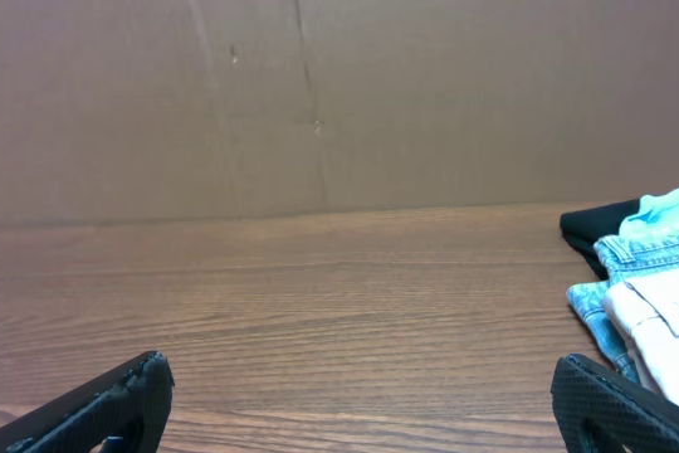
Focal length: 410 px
- Need the left-right offset of the denim shorts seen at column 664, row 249 wrt the fingertips.
a) 10.7 inches left
b) 10.7 inches right
- b) 10.7 inches right
- How far should the end effector advance along its axis to be level with the denim shorts?
a) 6.2 inches
b) 9.9 inches
- b) 9.9 inches
